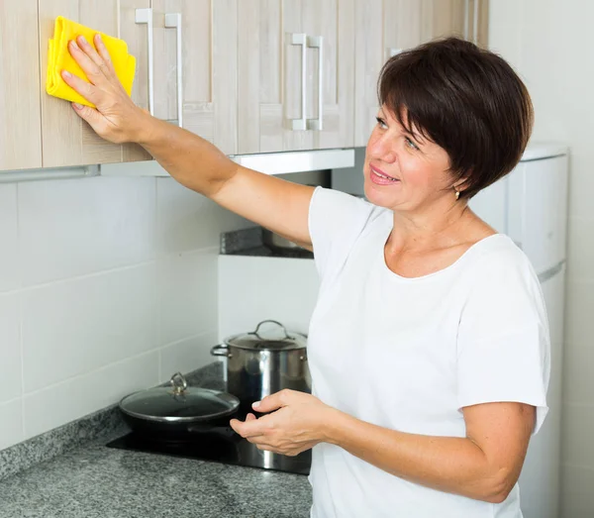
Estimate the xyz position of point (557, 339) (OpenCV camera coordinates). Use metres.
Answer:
(0.83, 0.25, 2.79)

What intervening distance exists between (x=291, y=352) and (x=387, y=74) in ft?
3.07

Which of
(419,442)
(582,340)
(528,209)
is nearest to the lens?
(419,442)

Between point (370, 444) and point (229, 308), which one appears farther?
point (229, 308)

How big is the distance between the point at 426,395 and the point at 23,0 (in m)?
0.78

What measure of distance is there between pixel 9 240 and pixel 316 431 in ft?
2.56

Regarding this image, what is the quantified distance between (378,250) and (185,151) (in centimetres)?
36

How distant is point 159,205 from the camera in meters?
2.20

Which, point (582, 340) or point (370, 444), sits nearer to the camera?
point (370, 444)

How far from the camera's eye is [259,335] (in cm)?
227

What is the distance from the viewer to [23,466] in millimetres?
1771

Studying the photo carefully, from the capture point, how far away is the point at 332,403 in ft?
4.76

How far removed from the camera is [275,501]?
65.9 inches

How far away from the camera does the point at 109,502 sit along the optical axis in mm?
1631

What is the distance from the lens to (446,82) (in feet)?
4.23

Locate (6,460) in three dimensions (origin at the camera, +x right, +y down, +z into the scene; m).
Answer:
(-0.57, 0.39, 1.73)

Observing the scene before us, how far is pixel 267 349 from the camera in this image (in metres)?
2.13

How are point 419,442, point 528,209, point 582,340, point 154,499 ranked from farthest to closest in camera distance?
point 582,340 > point 528,209 > point 154,499 > point 419,442

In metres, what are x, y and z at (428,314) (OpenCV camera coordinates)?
(0.20, 0.08, 1.32)

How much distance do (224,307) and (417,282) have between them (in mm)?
1215

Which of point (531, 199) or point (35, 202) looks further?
point (531, 199)

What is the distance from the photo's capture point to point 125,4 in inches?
49.2

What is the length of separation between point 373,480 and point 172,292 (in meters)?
1.02
